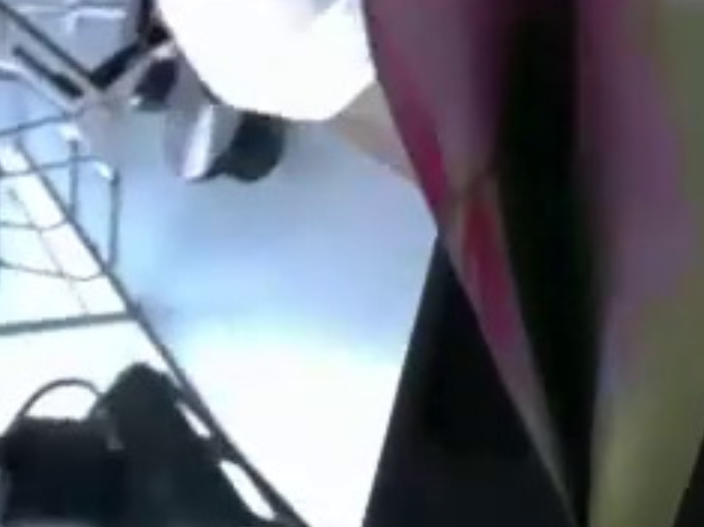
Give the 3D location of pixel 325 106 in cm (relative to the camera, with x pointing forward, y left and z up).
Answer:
(64.4, 1.6, 10.4)

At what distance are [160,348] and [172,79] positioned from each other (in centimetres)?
107.7

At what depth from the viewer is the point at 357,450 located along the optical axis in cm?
216.5

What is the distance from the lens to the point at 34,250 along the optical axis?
3.865 meters

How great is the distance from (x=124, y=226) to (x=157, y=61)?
1.173 meters

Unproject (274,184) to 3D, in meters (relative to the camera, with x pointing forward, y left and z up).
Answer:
(2.446, 0.186, 0.199)

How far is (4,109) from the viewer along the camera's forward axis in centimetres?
399.4

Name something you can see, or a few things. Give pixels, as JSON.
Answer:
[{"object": "pouch", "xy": [645, 184]}]

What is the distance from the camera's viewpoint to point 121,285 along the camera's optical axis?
347.9cm

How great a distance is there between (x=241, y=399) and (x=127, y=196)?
1027mm

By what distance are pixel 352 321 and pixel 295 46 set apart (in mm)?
1620

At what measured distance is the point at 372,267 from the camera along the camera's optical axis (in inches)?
81.78

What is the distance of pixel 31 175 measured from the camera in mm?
3920

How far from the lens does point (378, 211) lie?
205.4cm

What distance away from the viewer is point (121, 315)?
10.955 ft
